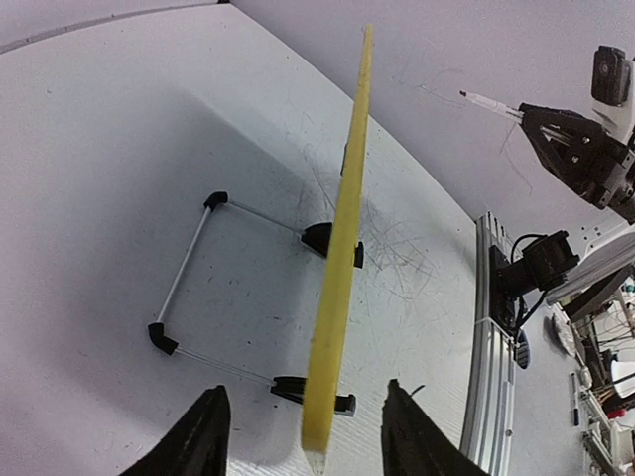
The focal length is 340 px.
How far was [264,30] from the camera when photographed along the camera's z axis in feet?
1.93

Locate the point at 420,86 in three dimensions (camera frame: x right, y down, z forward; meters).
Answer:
(0.215, -0.279, 0.586)

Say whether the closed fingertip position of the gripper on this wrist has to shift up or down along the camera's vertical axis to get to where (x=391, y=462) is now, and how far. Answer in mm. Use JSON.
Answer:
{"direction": "down", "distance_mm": 17}

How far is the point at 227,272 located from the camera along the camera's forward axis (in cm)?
28.1

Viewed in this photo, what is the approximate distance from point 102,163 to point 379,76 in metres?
0.53

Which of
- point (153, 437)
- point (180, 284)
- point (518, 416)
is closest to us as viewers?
point (153, 437)

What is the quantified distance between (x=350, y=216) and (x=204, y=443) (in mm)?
69

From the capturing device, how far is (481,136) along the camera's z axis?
59.0 cm

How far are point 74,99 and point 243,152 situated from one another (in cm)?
19.8

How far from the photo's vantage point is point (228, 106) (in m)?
0.40

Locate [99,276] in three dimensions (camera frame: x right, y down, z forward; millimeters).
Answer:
(-153, 32, 214)

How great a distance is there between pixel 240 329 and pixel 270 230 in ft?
0.36

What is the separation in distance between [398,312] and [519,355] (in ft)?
0.99

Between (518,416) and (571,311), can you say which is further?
(571,311)

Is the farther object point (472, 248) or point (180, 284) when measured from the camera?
point (472, 248)

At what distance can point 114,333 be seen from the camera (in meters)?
0.20

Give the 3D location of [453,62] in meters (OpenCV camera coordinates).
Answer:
(0.269, -0.313, 0.533)

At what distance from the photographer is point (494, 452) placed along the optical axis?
326 mm

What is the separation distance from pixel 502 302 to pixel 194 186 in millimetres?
516

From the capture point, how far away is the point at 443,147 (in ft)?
2.09

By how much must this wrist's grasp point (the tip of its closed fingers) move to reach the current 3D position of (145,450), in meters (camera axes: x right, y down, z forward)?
(-0.107, 0.090, 0.077)

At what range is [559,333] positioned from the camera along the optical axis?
63.3 cm

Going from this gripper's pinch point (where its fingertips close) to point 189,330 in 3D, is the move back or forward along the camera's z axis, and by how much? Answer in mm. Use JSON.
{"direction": "forward", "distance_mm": 141}

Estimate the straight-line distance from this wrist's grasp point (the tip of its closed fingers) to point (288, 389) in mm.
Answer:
164

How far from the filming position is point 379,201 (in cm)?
47.7

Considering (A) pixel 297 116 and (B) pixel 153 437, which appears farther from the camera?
(A) pixel 297 116

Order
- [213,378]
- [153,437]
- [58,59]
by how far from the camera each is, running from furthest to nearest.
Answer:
[58,59], [213,378], [153,437]
